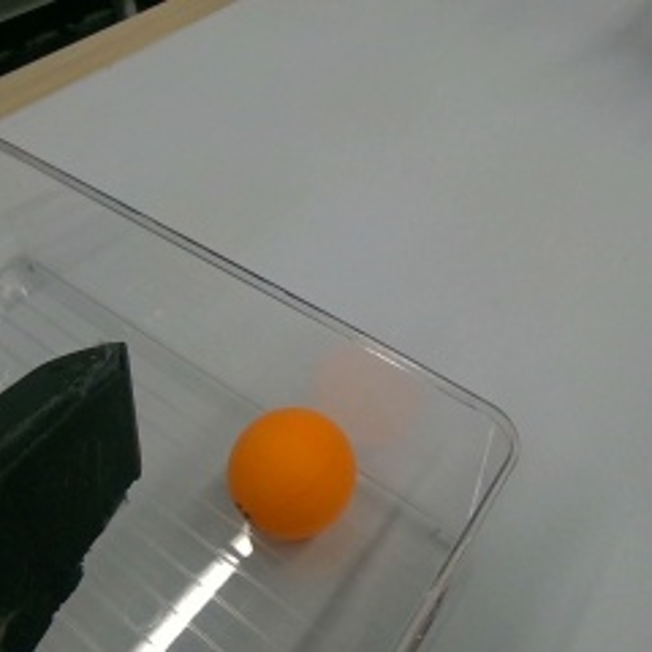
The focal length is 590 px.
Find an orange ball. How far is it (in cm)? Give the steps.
Position in the image: (294, 460)
Edge pixels: (247, 518), (339, 426)
Apparent size = sqrt((339 - 247)**2 + (518 - 426)**2) = 130 px
Actual size ~ 3.8 cm
Distance = focal length * actual size / apparent size = 590 * 3.8 / 130 = 17.2 cm
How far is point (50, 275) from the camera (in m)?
0.277
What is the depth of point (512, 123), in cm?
36.4
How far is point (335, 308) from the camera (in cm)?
26.4
